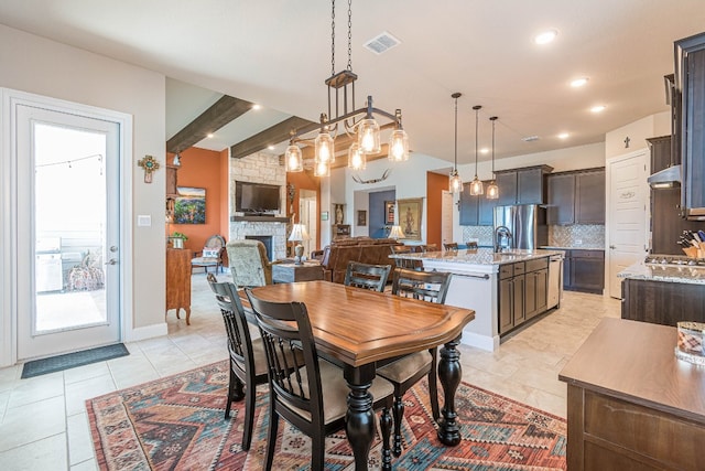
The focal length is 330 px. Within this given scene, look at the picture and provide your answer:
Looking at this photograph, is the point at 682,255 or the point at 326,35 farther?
the point at 682,255

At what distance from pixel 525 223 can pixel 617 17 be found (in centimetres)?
445

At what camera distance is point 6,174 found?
2.77 metres

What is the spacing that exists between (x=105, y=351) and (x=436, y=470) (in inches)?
125

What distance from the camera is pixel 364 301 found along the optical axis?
6.72 ft

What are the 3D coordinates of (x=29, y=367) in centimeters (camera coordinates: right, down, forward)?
(-271, 111, 276)

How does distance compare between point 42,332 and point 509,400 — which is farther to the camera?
point 42,332

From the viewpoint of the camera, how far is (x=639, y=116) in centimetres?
485

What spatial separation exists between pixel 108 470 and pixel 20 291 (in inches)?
87.4

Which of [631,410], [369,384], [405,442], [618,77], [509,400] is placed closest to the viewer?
[631,410]

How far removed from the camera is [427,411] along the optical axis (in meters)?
2.14

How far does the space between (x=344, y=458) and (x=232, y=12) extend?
310cm

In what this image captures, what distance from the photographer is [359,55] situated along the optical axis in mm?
3152

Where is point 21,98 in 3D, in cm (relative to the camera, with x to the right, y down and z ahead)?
(-284, -117, 282)

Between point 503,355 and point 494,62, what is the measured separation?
2880 millimetres

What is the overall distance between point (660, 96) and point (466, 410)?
467cm

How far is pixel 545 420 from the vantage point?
2.04 meters

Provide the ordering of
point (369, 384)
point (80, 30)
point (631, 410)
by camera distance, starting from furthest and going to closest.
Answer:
point (80, 30) > point (369, 384) > point (631, 410)

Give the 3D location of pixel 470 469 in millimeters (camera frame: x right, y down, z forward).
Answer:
(589, 1162, 1637)

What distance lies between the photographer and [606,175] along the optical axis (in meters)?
5.70

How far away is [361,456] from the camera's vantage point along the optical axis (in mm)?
1270

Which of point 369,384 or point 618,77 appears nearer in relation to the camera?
point 369,384

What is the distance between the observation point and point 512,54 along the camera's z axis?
3139 millimetres
